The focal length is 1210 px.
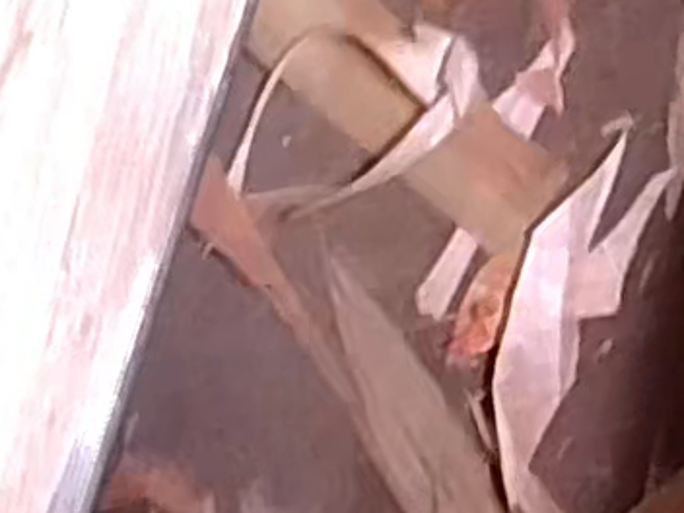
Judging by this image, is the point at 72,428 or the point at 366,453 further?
the point at 366,453

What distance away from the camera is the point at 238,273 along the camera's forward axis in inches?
48.85

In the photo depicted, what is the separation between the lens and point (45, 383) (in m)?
0.501

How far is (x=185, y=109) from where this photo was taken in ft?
1.682

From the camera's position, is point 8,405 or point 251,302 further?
point 251,302

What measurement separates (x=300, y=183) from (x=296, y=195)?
1.3 cm

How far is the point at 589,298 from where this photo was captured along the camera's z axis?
117.9 centimetres

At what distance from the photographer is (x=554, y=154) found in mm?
1208

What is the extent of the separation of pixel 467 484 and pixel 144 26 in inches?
29.89

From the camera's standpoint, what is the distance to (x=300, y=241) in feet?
4.066

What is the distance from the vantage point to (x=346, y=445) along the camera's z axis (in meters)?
1.204

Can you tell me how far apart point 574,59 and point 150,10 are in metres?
0.780

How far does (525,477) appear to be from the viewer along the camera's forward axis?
1159mm

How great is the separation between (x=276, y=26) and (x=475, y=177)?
0.254 meters

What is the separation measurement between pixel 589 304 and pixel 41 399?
770 millimetres

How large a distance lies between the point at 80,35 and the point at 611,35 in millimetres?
810

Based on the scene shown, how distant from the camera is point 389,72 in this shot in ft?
4.056

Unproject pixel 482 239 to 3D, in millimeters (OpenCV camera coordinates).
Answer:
(142, -16, 1208)

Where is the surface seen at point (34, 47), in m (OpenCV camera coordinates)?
(-0.126, -0.086, 0.509)

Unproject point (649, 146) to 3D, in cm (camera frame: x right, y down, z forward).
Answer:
(30.8, -11.0, 119.7)
